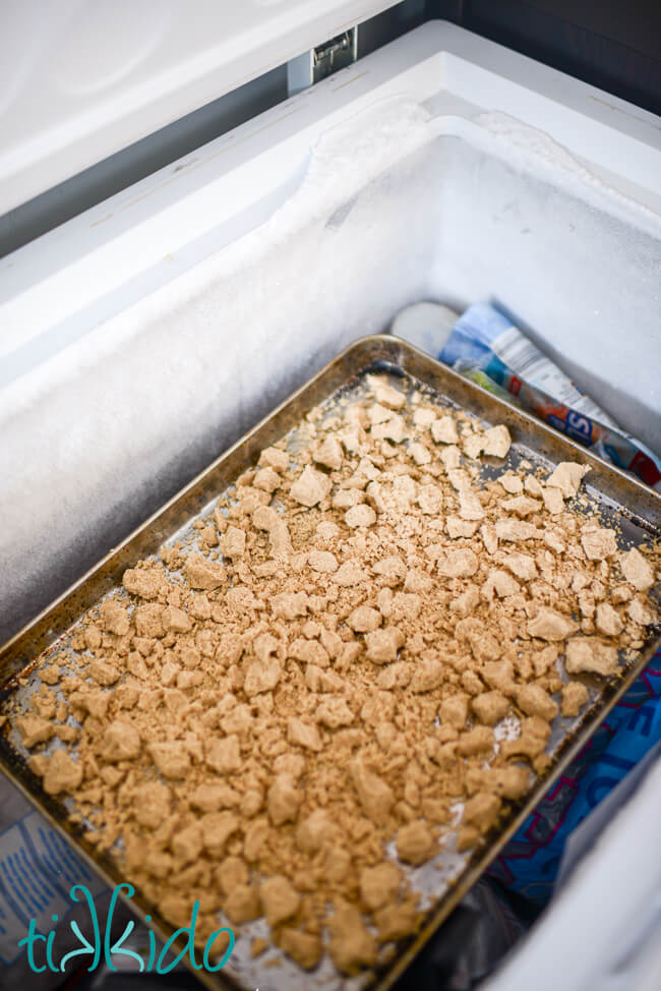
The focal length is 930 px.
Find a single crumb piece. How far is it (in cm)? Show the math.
Location: (350, 940)
Endpoints: (342, 904), (357, 972)
Span in pixels = sqrt((357 - 342)^2 + (972 - 904)^2) = 70 px
True span: about 4.0 cm
Distance from the camera = focal length * true span / span in pixels = 930 * 4.0 / 70 = 53.1 cm
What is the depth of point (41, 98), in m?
0.546
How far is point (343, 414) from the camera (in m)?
0.799
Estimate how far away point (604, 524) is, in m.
0.720
